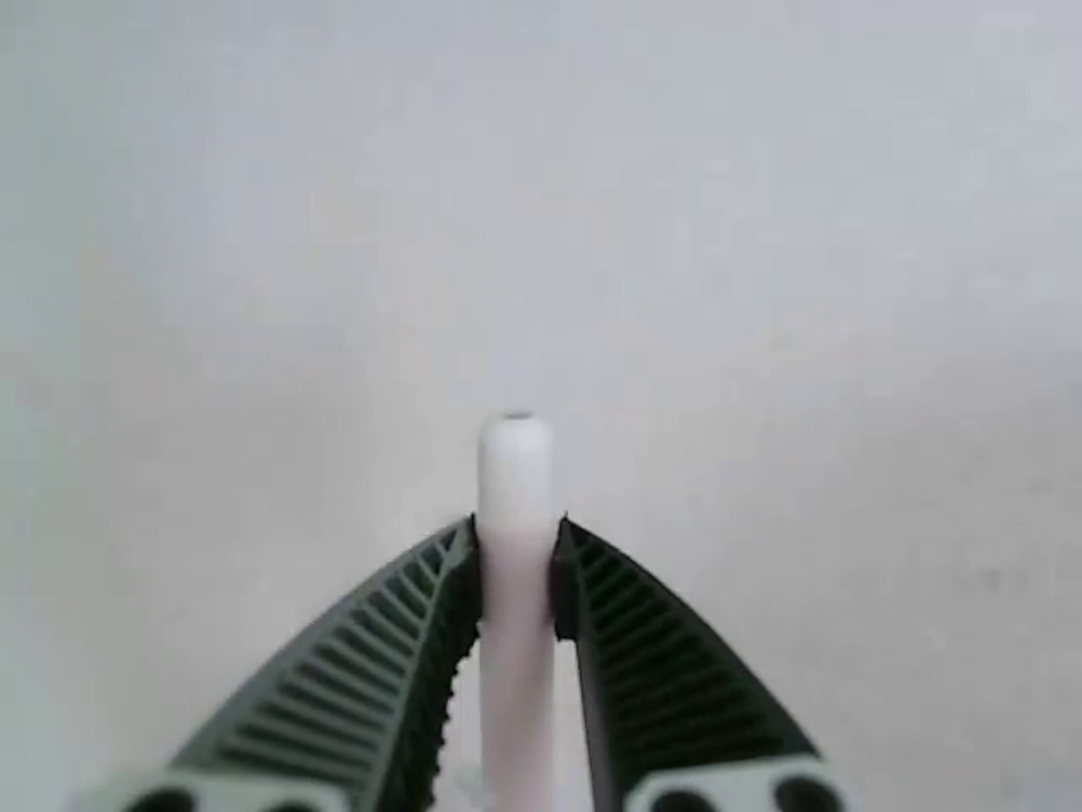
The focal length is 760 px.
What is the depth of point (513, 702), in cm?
13.5
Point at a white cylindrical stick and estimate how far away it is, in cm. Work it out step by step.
Position in the image: (516, 494)
Opposite edges: (484, 612), (551, 612)
Size in the image = 551 - 484 = 67 px
True size ~ 1.1 cm
Distance = focal length * true size / size in the image = 760 * 1.1 / 67 = 12.5 cm
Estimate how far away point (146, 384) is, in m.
0.250
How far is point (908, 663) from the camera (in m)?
0.211
